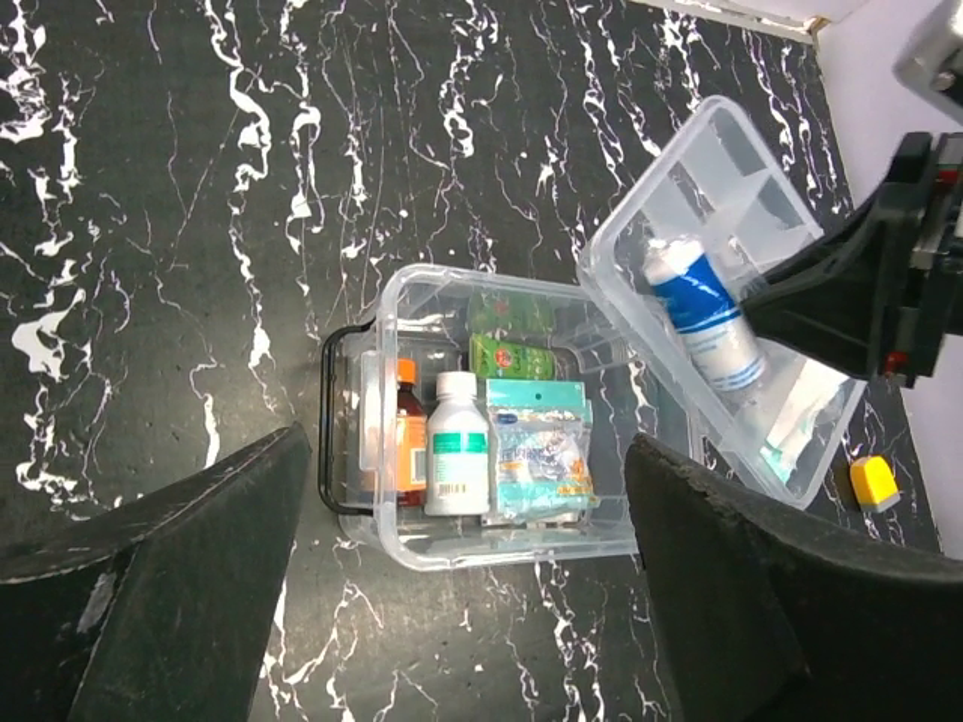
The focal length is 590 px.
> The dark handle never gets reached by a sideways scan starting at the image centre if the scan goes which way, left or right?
right
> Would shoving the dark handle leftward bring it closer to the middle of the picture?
no
